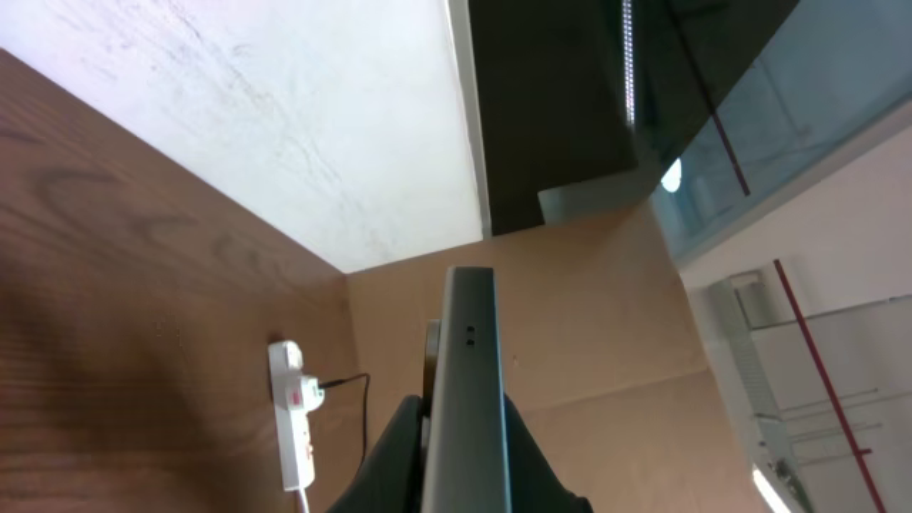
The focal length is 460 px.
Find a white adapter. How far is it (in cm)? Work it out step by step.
Location: (295, 391)
Opposite edges: (292, 341), (308, 484)
Size in pixels = sqrt((308 - 292)^2 + (484 - 341)^2) = 144 px
True size: about 20.4 cm
Depth = focal length * true size / size in pixels = 460 * 20.4 / 144 = 65.2 cm
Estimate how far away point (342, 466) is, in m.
0.860
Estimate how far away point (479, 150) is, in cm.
72.3
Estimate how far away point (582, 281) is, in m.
1.068
